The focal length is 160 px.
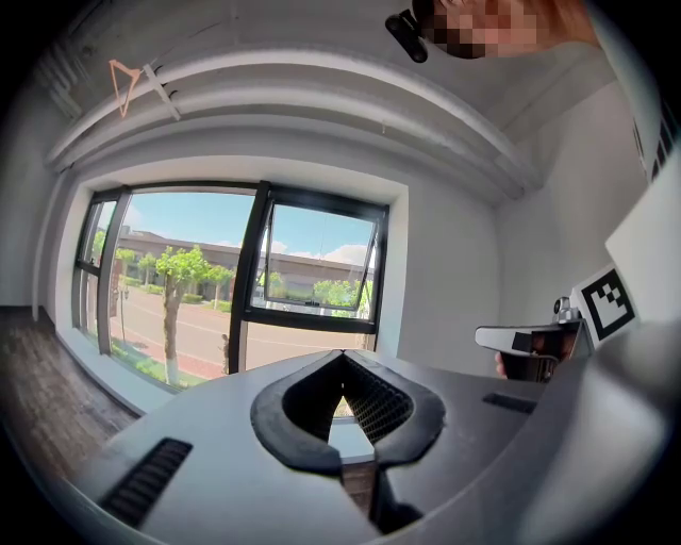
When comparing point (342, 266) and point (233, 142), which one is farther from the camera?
point (342, 266)

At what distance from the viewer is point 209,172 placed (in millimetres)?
832

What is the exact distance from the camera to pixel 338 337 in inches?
43.56

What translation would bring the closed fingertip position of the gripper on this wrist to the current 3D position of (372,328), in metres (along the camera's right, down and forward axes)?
(0.206, 0.327, 0.949)

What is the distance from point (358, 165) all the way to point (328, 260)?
687mm

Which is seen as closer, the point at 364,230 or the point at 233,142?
the point at 233,142

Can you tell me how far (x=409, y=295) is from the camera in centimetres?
82.1

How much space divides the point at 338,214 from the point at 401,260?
0.591 meters

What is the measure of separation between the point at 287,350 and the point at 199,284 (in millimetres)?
802

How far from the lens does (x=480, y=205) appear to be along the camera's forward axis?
1045 millimetres

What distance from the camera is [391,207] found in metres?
1.109

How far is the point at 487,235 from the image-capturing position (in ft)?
3.364

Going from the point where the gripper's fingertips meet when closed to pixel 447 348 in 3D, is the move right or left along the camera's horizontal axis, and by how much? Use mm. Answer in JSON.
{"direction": "right", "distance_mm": 651}

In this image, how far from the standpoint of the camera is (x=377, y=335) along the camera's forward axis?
1032 mm

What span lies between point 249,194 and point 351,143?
0.797 meters

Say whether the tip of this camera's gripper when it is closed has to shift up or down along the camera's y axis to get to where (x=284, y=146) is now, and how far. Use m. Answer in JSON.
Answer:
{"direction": "up", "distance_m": 0.783}

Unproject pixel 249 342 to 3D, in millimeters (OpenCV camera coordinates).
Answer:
(-643, 485, 987)

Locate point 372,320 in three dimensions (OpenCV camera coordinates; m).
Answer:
(0.212, 0.328, 1.061)

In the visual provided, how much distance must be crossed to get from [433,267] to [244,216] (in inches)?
51.35

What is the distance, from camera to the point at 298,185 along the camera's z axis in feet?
3.340

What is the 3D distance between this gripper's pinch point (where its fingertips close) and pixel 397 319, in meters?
0.808

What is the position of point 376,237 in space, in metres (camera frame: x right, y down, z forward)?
(0.258, -0.261, 1.176)

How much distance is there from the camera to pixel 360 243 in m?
1.265

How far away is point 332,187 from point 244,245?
2.253ft
